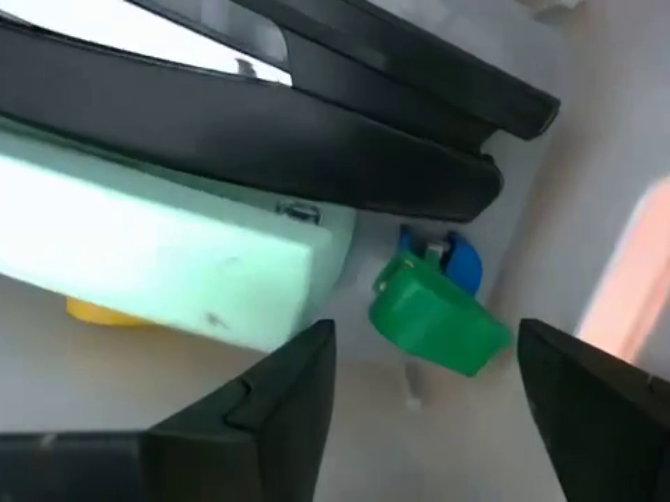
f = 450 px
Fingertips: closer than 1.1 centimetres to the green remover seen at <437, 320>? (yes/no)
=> no
